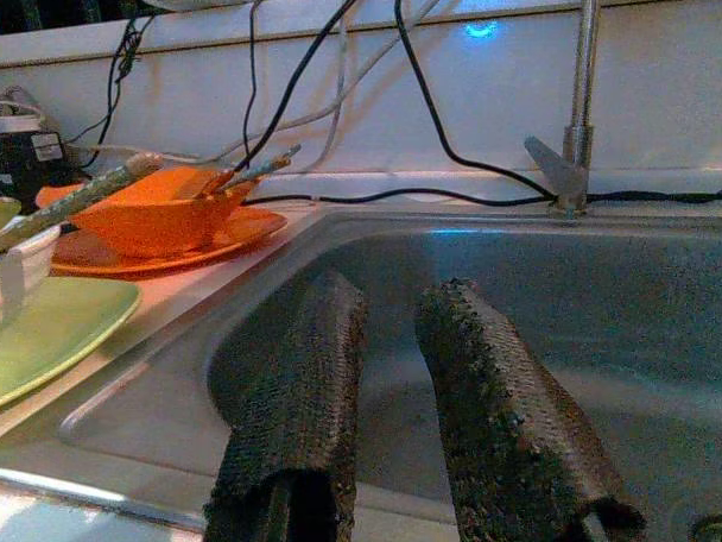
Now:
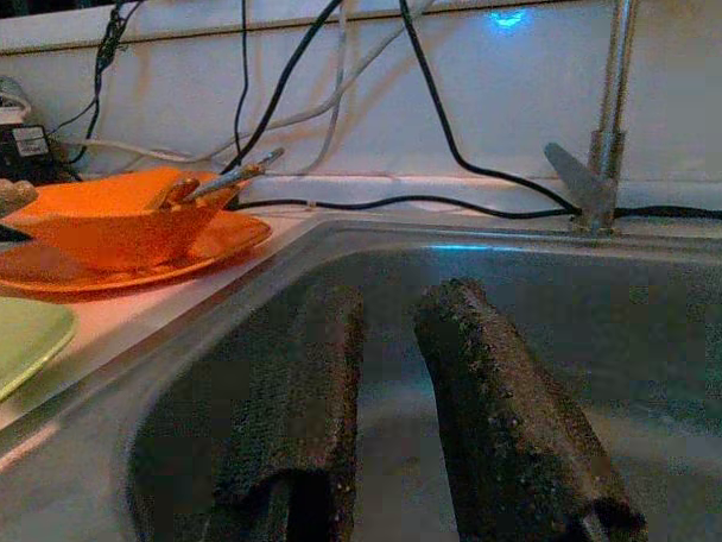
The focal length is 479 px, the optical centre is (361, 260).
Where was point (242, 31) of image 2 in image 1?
[250, 42]
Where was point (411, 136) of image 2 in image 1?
[405, 134]
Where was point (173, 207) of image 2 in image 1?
[208, 197]
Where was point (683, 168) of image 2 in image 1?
[645, 157]
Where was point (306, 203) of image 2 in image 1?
[311, 198]
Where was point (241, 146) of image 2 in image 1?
[250, 147]
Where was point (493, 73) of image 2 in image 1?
[477, 77]
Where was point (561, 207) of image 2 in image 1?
[540, 194]
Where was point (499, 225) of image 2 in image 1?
[486, 211]
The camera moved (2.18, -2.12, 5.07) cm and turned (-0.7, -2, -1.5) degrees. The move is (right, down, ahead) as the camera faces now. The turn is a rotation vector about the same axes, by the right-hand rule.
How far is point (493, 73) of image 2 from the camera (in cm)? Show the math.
Match in image 1: (477, 77)
Lens distortion: small
Corrected for the turn = (477, 77) rotated by (0.7, 2, 1.5) degrees = (500, 72)
Parallax in x = 500 - 493 = 7 px, too small to triangulate
Depth by eye ~ 44.6 cm
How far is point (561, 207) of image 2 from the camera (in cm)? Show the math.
Match in image 1: (540, 194)
Lens distortion: small
Corrected for the turn = (540, 194) rotated by (0.7, 2, 1.5) degrees = (561, 192)
Parallax in y = 192 - 207 = -15 px
Pixels from centre = 192 - 260 = -68 px
Depth = (focal length * move down - pixels from centre * move ahead) / parallax = (479 * (-2.12) - (-68) * 5.07) / (-15) = (-1015.48 - (-344.76)) / (-15) = -670.72 / (-15) = 44.7 cm
